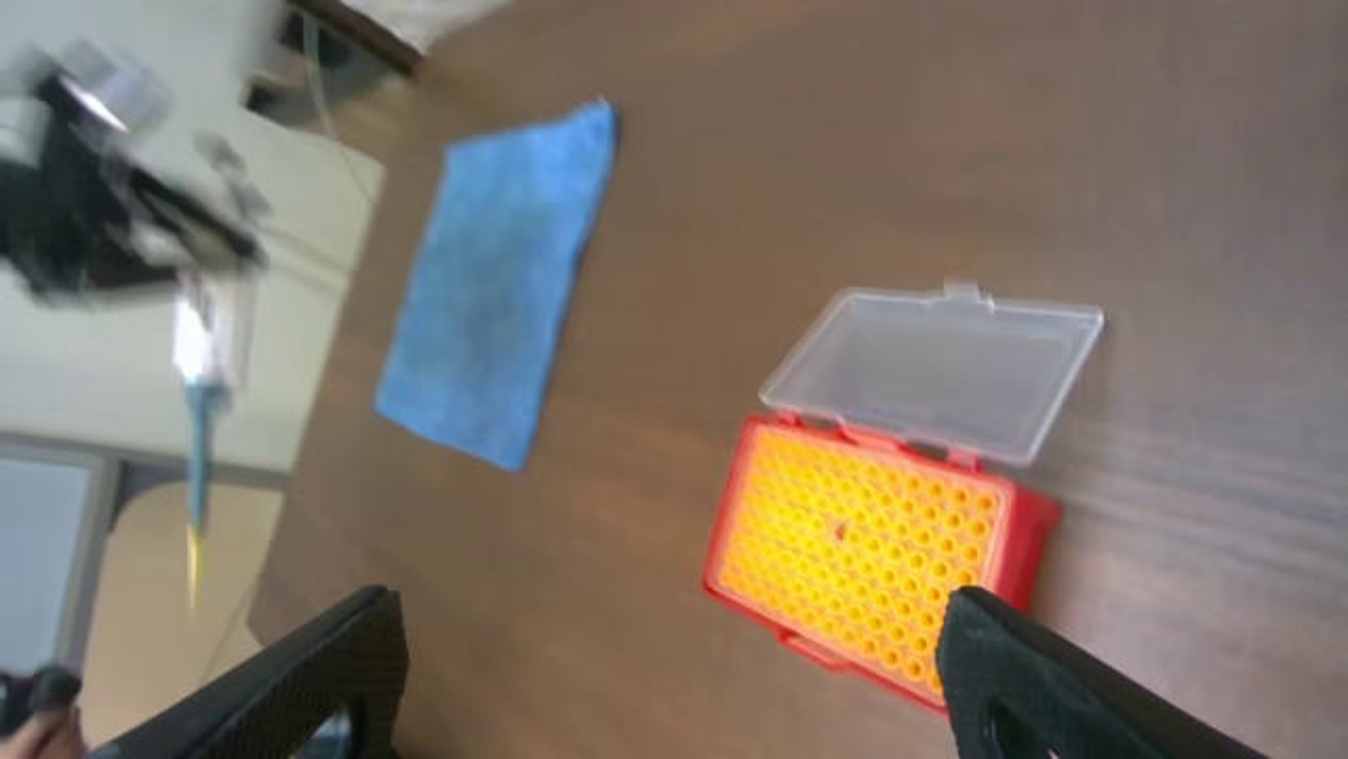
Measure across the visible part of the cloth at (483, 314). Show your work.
Physical span ≈ 30.6 cm
Opposite edges: (447, 443), (538, 125)
Span in pixels = √((538 − 447)² + (443 − 125)²) = 331 px
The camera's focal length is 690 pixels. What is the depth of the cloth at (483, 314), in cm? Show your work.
Distance from the camera = focal length × physical span ÷ span in pixels = 690 × 30.6 ÷ 331 = 63.8 cm
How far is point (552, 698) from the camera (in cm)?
45.2
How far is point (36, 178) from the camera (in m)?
0.339
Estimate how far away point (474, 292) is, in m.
0.653
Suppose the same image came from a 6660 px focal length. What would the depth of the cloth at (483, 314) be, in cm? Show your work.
Distance from the camera = focal length × physical span ÷ span in pixels = 6660 × 30.6 ÷ 331 = 615.7 cm
